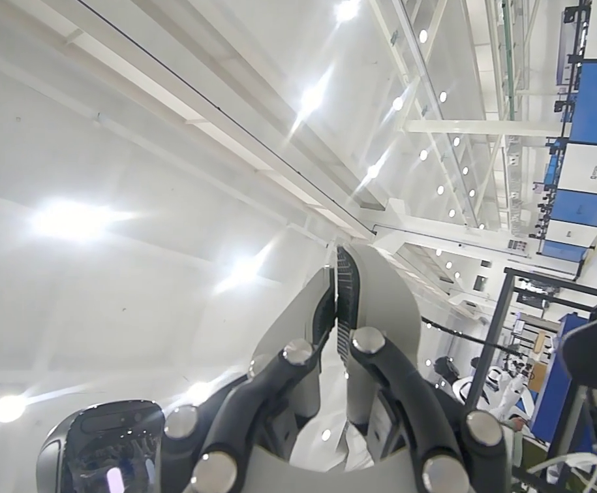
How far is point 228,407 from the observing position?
0.073 m

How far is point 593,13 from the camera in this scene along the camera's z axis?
237.9 cm

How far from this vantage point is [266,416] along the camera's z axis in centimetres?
7.5

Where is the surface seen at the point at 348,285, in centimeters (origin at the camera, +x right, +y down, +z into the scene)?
(1.8, 1.4, 11.3)

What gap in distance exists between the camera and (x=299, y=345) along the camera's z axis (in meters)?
0.090

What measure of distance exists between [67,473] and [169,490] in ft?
1.532

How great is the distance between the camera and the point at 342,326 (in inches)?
4.62

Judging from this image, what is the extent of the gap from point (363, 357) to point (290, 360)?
20 millimetres

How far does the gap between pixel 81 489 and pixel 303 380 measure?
18.40 inches

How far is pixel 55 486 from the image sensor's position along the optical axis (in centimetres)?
36.7

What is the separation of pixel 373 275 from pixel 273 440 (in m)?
0.059

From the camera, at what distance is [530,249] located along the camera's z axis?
466.1 cm

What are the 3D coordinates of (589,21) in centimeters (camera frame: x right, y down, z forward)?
(246.4, -192.6, 244.7)

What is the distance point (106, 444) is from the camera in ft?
1.340

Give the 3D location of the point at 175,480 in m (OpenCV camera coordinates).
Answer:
(-0.026, 0.049, 0.062)

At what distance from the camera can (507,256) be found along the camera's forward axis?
15.562ft
